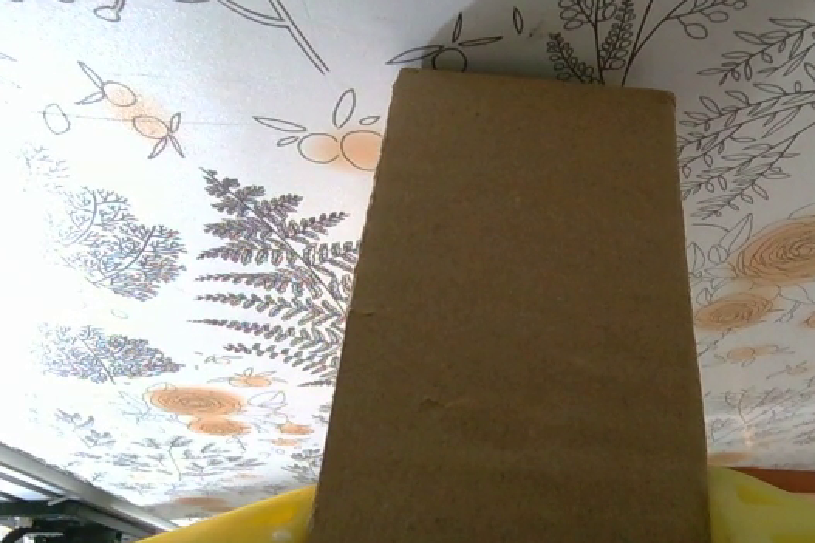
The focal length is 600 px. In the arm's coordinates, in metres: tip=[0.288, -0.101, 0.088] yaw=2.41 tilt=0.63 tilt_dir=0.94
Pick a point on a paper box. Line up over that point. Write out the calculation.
Paper box: at (520, 378)
Where the gripper would land: (472, 137)
Offset right in the image: about 0.004 m
Offset up in the image: about 0.018 m (measured in the arm's xy plane; from this camera angle, the point appears below the landing spot)
Image right, in the arm's axes = (cos(yaw), sin(yaw)) = (cos(2.41), sin(2.41)) = (-0.744, 0.668)
Image up, in the arm's axes = (-sin(yaw), cos(yaw)) = (-0.668, -0.744)
Move = offset right * image right + offset up * image up = 0.004 * (-0.744, 0.668) + 0.018 * (-0.668, -0.744) = (-0.015, -0.011) m
New position = tip + move = (0.288, -0.101) + (-0.015, -0.011) = (0.273, -0.112) m
Length of the move = sqrt((-0.015)^2 + (-0.011)^2) = 0.019 m
Lined up already (within 0.02 m)? 0.019 < 0.02, so yes
